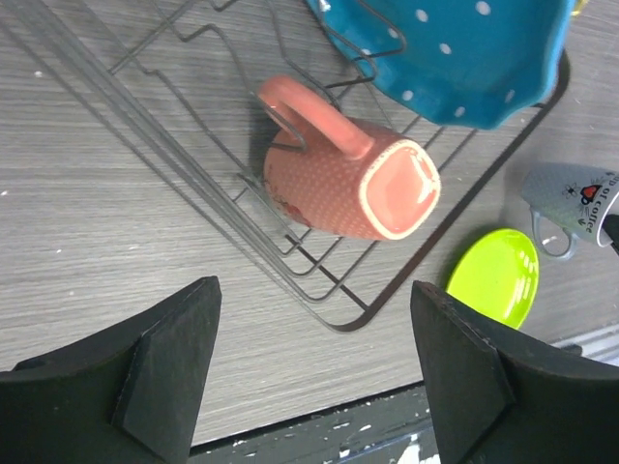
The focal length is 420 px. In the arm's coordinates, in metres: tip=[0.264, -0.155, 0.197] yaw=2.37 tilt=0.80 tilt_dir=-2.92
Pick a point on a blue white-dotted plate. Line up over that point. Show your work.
Blue white-dotted plate: at (473, 72)
Going straight down, the gripper lands at: (192, 208)
Offset right in the image: about 0.136 m
Offset up in the image: about 0.088 m
Image right, in the arm's axes = (cos(yaw), sin(yaw)) = (cos(2.37), sin(2.37)) = (-0.717, 0.697)
Image up, in the arm's axes = (-sin(yaw), cos(yaw)) = (-0.697, -0.717)
Move = offset right * image right + offset up * image up = 0.136 * (-0.717, 0.697) + 0.088 * (-0.697, -0.717) = (-0.159, 0.032) m
New position = tip + move = (0.264, -0.155) + (-0.159, 0.032) = (0.105, -0.123) m
Distance to move = sqrt((-0.159)^2 + 0.032^2) = 0.162 m
Lined up to begin with (within 0.02 m)? 0.162 >= 0.02, so no
